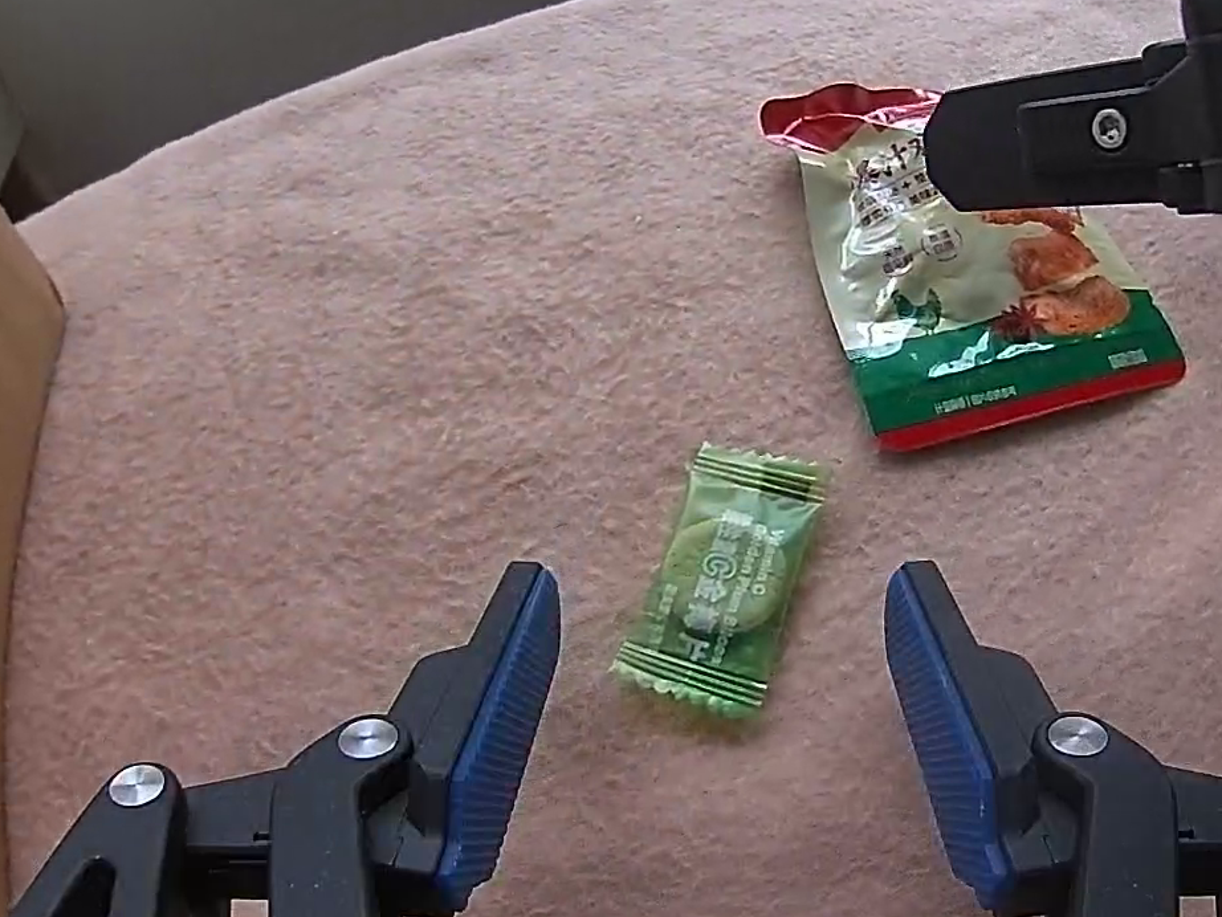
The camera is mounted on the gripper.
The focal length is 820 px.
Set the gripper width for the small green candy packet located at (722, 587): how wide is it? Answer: roughly 0.9 inches
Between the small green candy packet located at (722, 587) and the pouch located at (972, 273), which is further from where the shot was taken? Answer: the pouch
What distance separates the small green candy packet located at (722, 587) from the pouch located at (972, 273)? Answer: roughly 3.2 inches
